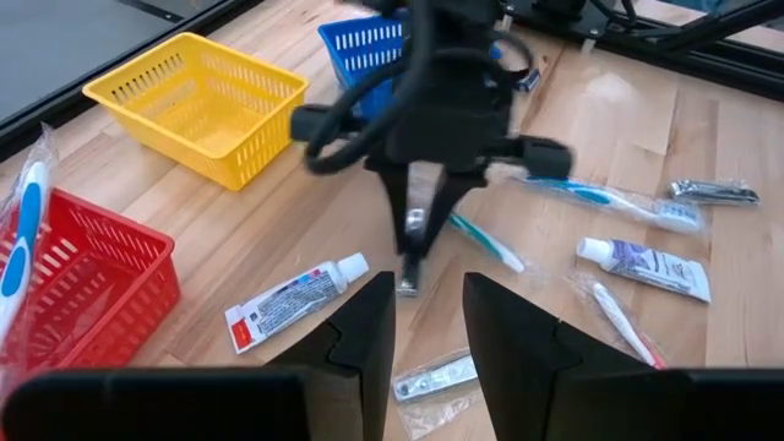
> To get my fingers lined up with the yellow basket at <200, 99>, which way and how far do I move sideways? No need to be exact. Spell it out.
Left by twenty-one centimetres
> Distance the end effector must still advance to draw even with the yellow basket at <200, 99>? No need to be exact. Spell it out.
Thirty-three centimetres
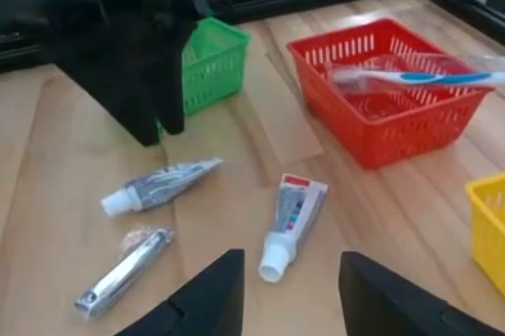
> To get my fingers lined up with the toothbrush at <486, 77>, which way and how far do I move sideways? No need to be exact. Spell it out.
Right by sixteen centimetres
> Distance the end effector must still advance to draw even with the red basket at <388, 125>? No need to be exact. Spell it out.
Twenty centimetres
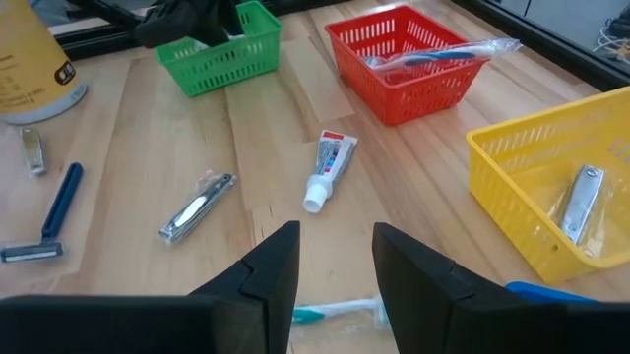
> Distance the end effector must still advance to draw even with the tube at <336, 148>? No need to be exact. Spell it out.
Nineteen centimetres
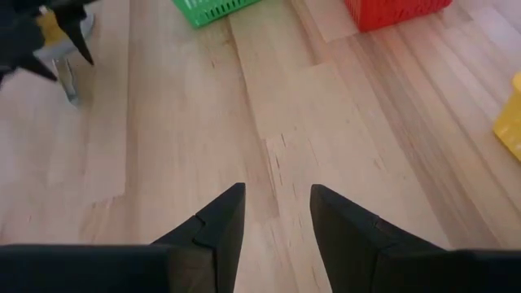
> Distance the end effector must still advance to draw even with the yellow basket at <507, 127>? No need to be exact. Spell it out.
Nine centimetres
